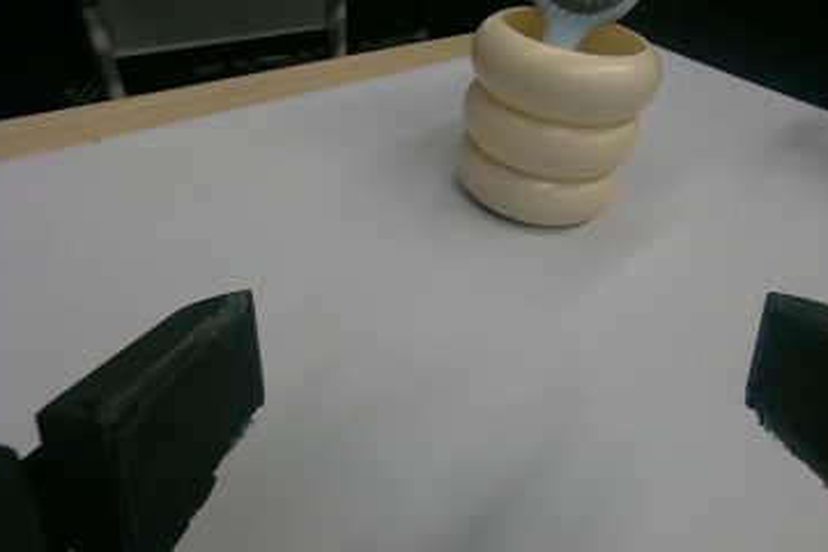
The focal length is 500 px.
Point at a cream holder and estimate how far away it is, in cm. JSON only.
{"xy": [555, 100], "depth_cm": 24.2}
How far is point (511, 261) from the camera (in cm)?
27.5
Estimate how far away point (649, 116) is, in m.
0.452
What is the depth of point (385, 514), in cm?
16.8
